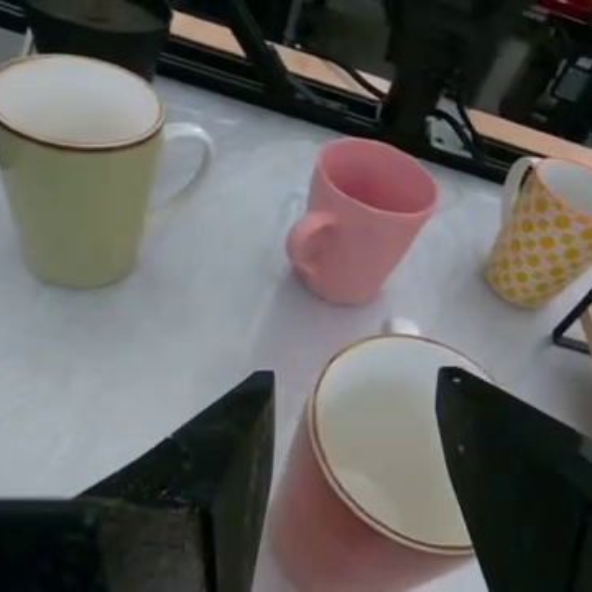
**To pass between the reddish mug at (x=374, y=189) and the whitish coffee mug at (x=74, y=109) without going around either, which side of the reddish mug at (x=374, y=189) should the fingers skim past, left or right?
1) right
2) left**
2)

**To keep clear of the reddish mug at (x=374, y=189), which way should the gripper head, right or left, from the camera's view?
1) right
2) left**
2)

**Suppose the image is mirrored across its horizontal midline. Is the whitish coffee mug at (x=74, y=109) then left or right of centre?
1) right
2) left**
2)

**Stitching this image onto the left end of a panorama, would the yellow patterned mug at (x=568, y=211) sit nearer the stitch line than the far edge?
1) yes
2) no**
1)

